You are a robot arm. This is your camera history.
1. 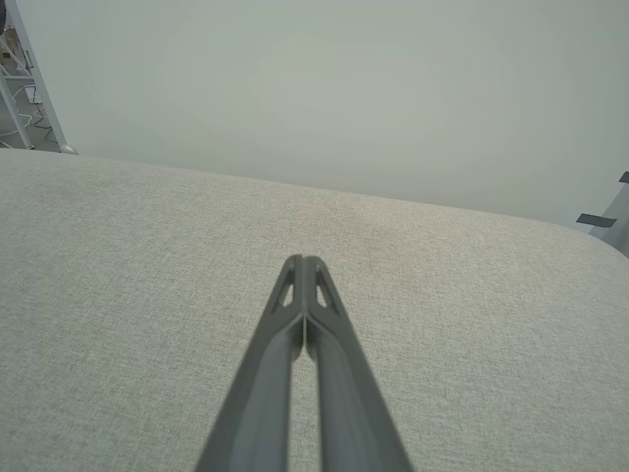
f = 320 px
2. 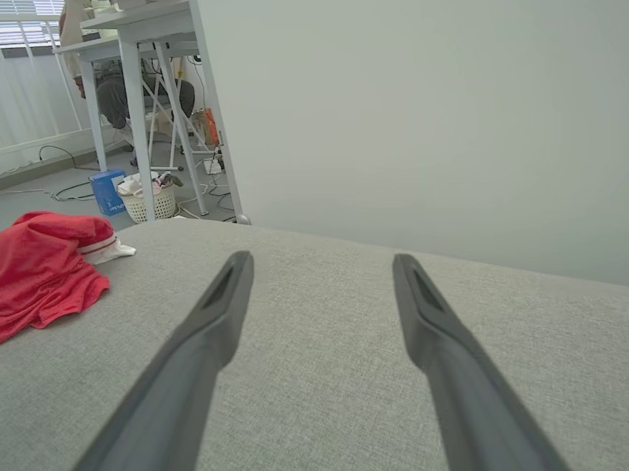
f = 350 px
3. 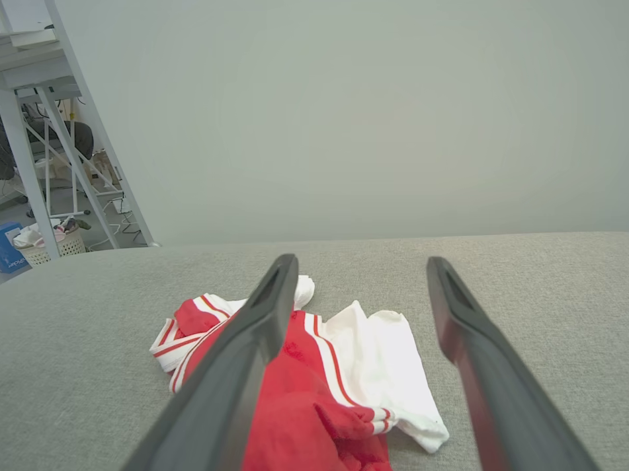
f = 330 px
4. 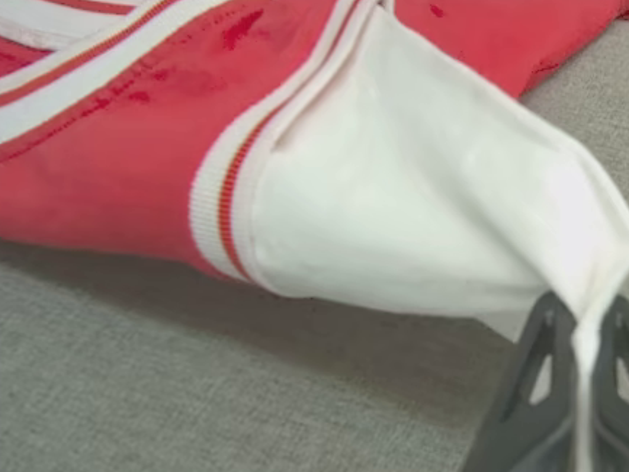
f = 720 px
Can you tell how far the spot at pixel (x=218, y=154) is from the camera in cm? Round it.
16

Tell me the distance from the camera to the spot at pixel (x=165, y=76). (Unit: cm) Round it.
21

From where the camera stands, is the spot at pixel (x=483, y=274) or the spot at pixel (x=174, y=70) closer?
spot at pixel (x=483, y=274)

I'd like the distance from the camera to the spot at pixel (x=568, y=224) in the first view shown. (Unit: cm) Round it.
65

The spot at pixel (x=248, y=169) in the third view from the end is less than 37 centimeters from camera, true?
No.

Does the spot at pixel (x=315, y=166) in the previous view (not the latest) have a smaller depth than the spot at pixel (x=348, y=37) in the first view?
No.

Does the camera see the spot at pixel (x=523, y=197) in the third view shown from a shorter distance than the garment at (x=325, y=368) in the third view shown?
No.

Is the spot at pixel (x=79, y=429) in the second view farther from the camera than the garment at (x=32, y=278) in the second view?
No.

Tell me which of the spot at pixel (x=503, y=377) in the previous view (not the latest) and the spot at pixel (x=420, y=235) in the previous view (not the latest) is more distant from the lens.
spot at pixel (x=420, y=235) in the previous view (not the latest)

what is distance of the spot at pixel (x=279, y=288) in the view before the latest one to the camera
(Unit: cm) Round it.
10

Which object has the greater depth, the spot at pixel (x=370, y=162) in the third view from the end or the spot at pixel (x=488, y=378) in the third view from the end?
spot at pixel (x=370, y=162) in the third view from the end

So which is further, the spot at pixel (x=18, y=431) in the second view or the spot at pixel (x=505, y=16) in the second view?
spot at pixel (x=505, y=16) in the second view

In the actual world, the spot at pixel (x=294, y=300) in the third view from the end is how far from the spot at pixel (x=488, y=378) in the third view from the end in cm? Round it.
29

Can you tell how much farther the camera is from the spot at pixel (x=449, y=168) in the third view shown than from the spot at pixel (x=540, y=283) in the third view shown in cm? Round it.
28

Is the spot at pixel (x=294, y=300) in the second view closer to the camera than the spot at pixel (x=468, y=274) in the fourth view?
No.

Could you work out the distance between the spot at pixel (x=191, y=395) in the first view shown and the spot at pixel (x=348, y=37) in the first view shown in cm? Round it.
54

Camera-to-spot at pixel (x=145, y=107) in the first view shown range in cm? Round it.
65

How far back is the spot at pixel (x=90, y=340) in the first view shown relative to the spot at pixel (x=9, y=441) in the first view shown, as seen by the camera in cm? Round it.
5

